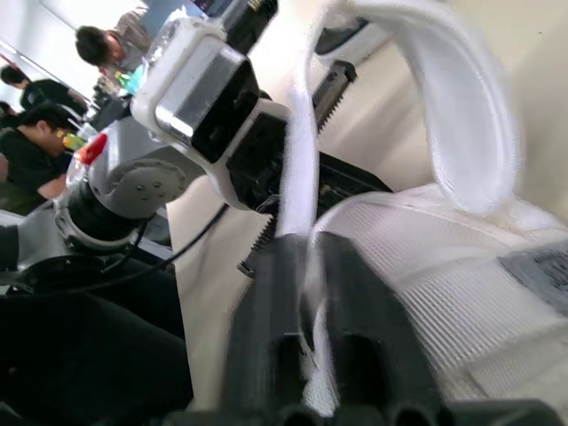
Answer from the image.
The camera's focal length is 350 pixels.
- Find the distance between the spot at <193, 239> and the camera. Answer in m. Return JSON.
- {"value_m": 0.371}
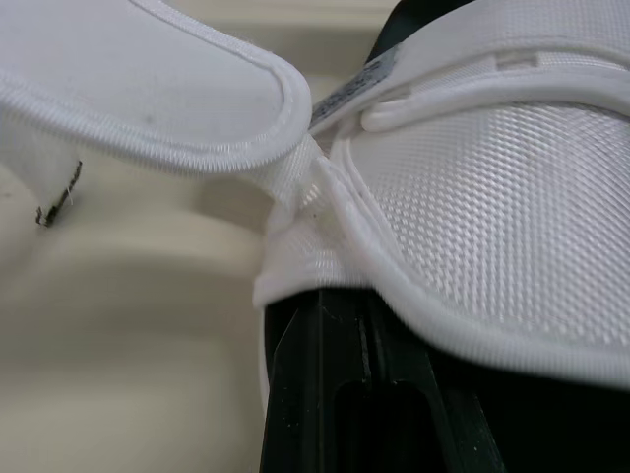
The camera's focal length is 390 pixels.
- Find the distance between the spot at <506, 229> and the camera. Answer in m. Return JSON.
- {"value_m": 0.062}
